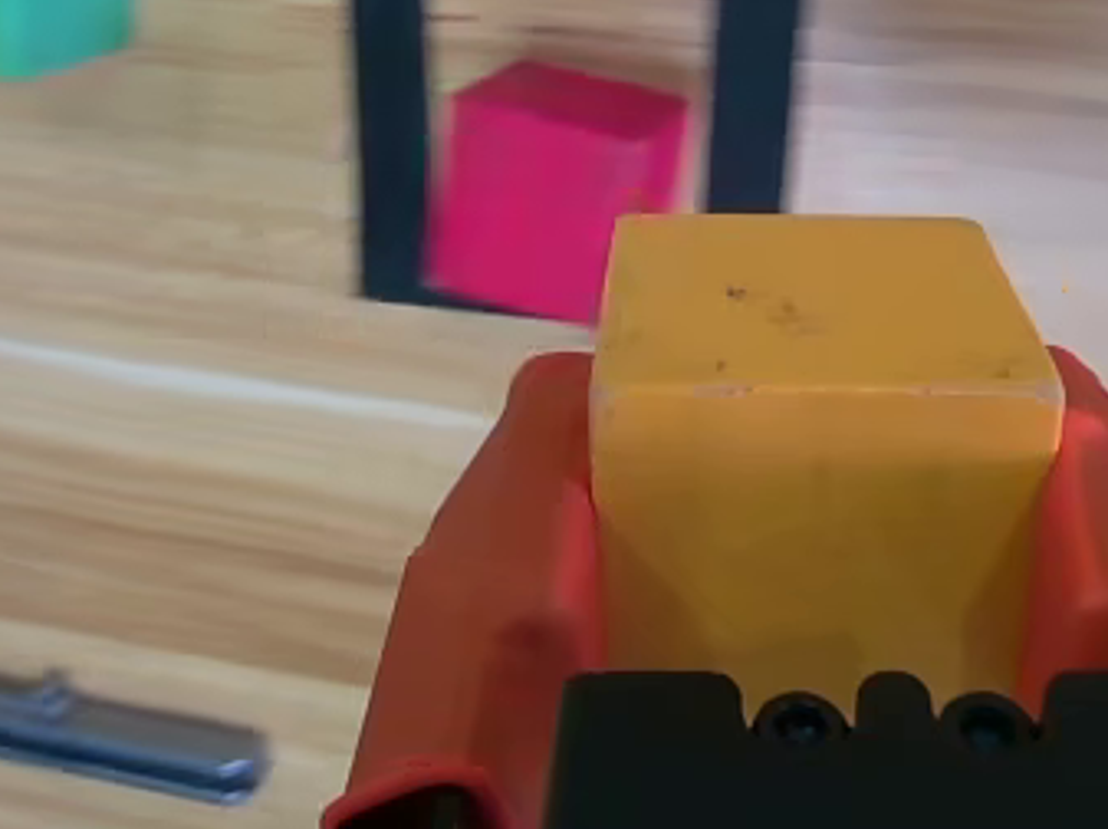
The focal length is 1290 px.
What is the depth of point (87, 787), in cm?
39.3
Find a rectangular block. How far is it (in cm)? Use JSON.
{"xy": [823, 389], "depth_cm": 11.5}
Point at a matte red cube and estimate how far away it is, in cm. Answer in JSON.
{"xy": [560, 152], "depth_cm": 24.2}
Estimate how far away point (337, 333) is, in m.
0.32
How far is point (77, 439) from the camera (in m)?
0.34
